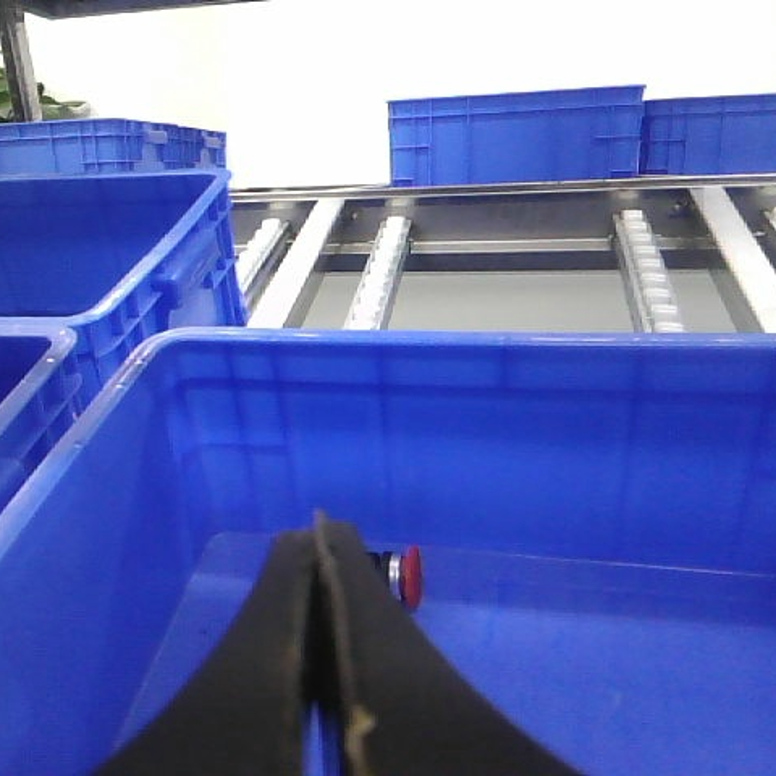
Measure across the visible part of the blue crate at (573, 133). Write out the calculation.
Actual span ≈ 41.4 cm
Edge pixels: (391, 142), (638, 131)
Span in the image = √((638 - 391)² + (142 - 131)²) = 247 px
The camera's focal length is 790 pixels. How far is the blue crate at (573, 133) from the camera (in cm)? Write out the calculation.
Depth = focal length · actual span / span in the image = 790 · 41.4 / 247 = 132.4 cm
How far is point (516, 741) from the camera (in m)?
0.065
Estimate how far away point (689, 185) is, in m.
1.025
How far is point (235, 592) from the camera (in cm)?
51.5
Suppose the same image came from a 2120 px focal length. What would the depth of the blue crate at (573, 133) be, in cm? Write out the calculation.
Depth = focal length · actual span / span in the image = 2120 · 41.4 / 247 = 355.3 cm
